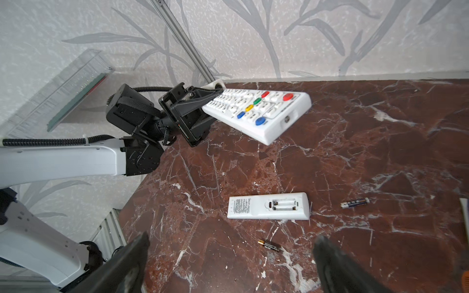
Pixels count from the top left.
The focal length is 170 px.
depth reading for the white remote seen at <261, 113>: 143mm
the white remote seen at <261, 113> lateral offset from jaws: 30mm to the right
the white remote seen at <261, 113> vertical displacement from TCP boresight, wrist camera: 48mm up
